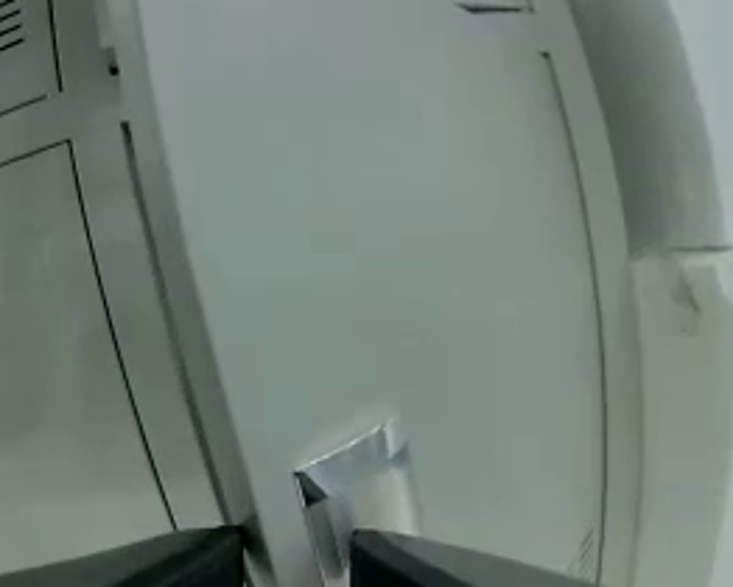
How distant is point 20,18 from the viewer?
0.184 meters

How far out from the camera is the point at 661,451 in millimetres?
260

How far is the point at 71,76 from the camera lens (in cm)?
19.4

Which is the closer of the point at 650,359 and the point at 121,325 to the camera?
the point at 121,325

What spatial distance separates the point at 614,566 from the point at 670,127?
0.322 meters

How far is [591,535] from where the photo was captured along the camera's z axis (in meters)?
0.270

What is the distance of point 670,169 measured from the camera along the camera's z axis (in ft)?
0.782

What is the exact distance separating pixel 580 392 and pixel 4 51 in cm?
42.0

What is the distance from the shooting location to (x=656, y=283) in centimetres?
25.0

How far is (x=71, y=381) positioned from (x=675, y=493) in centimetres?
40.0

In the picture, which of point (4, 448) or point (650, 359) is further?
point (650, 359)

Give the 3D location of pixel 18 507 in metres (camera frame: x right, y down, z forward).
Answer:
(-0.217, 0.133, 0.191)

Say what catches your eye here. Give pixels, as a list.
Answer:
- small metal latch plate [353,459]

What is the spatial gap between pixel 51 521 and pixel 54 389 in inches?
3.55

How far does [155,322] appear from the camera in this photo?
210mm

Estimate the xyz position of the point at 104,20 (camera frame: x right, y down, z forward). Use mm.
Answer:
(-145, -162, 195)

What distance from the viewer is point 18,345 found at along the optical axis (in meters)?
0.192
